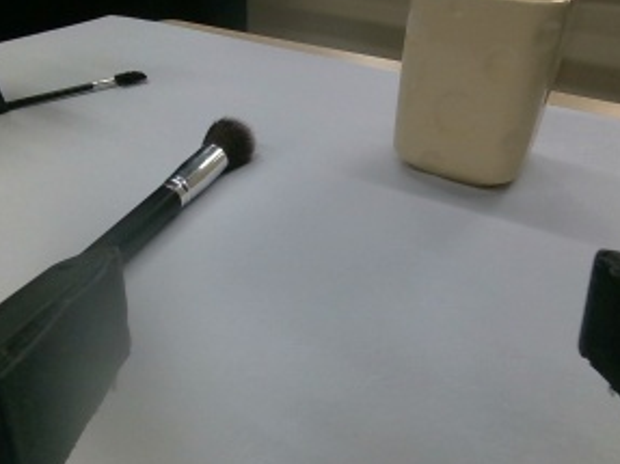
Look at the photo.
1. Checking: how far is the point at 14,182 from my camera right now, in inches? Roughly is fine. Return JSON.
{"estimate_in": 12}
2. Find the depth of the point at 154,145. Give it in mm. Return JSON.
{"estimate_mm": 339}
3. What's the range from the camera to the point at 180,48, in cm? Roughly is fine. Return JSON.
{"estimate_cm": 54}
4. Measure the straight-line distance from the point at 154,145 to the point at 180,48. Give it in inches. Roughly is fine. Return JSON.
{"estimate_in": 10}
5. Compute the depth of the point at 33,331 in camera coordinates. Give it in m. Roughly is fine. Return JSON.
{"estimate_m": 0.06}
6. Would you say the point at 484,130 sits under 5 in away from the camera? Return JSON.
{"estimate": false}
